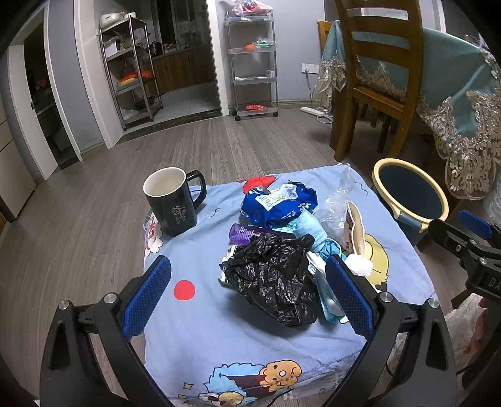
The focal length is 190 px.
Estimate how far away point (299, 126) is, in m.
1.259
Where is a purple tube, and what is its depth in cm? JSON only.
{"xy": [244, 233], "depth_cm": 33.1}
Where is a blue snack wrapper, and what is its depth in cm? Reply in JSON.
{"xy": [278, 203], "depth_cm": 31.4}
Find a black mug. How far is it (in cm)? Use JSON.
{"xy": [175, 200], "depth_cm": 30.7}
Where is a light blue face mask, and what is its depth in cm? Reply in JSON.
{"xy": [308, 230], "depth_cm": 26.7}
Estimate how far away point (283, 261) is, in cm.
22.1
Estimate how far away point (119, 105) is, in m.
1.545
